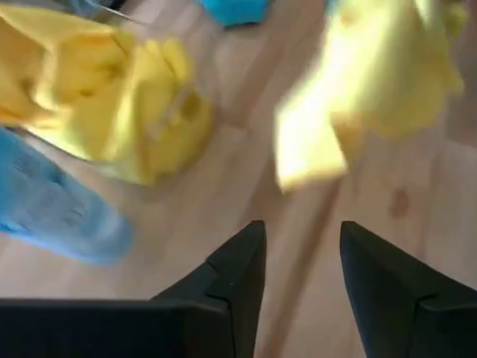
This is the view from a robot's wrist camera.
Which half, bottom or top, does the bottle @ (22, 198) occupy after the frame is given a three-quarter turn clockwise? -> bottom
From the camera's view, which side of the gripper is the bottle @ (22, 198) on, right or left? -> left
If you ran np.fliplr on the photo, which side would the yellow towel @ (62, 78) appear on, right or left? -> right
